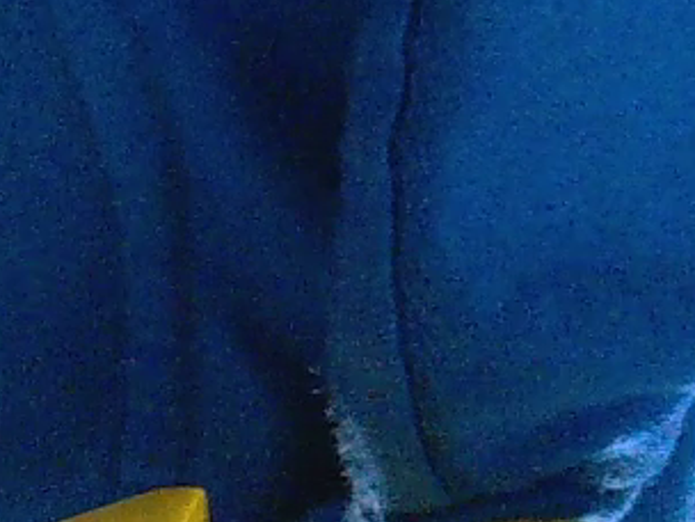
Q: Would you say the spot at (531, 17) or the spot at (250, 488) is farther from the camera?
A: spot at (250, 488)
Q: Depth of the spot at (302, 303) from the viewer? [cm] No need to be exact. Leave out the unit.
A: 10
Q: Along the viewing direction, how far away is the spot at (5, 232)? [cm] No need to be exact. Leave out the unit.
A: 10
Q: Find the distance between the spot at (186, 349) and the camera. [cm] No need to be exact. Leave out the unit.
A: 11
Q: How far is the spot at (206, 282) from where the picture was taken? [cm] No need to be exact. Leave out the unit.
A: 10
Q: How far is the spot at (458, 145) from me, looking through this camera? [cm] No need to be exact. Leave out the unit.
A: 9
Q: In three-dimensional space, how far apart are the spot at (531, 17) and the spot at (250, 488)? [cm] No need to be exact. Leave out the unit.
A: 6
